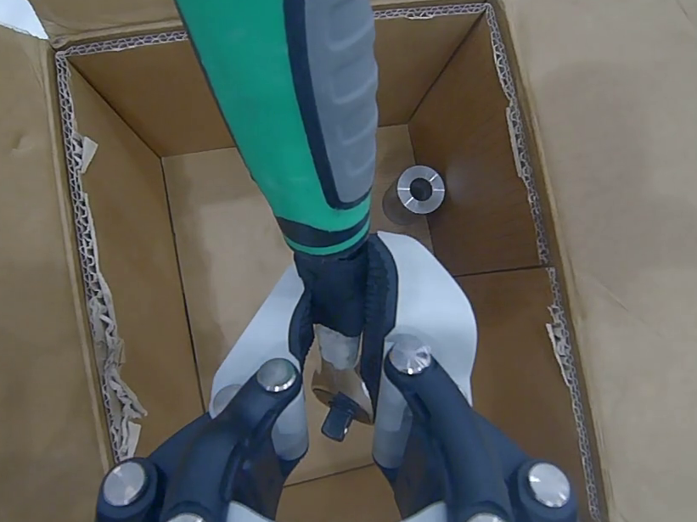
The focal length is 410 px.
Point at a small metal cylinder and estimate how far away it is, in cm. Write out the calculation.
Pixel: (420, 191)
Endpoints: (390, 220), (437, 172)
Size in the image = sqrt((437 - 390)**2 + (220 - 172)**2) = 67 px
True size ~ 5.8 cm
Depth = focal length * true size / size in the image = 410 * 5.8 / 67 = 35.5 cm
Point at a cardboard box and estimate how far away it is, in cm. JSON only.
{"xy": [641, 139], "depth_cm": 20.0}
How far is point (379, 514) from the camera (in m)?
0.273
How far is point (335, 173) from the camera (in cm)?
7.3
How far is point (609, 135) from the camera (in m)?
0.204
